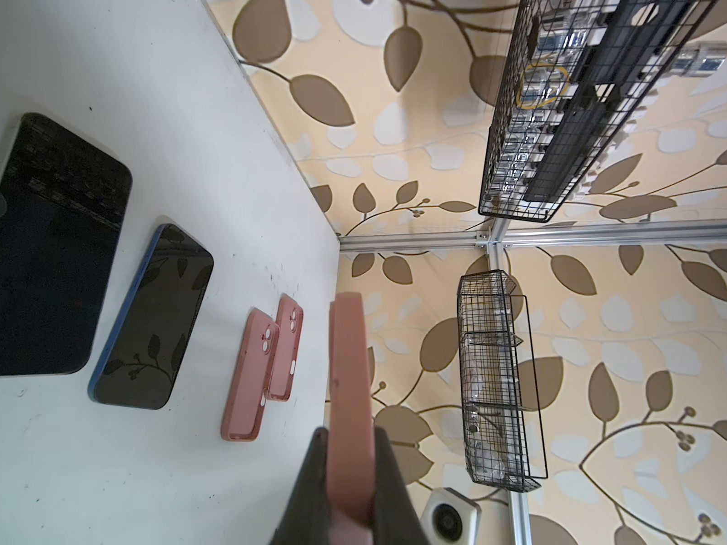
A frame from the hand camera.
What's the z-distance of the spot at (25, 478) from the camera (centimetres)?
17.5 cm

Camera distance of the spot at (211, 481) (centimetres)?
33.2 cm

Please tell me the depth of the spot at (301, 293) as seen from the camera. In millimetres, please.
576 mm

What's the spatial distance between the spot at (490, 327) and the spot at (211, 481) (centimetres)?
60.3 cm

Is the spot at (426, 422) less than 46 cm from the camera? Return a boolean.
false

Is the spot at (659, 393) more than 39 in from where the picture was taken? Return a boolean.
false

